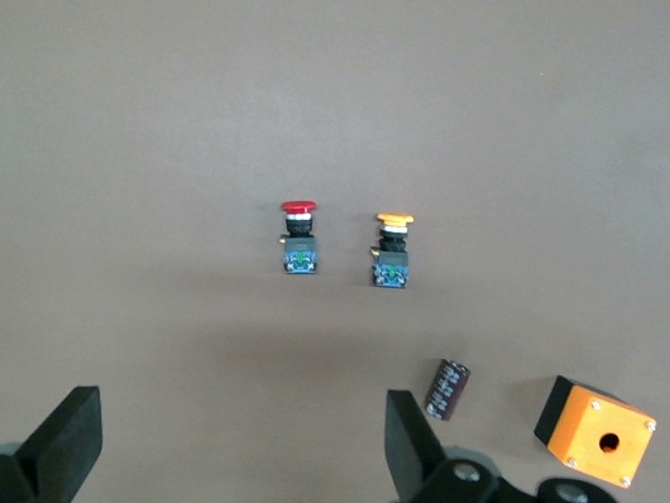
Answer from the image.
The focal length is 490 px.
* **TCP aim correction toward the red-capped button located at (292, 206):** 1.1 in to the right; 1.4 in up
* **the red-capped button located at (292, 206) observed depth:** 20.8 in
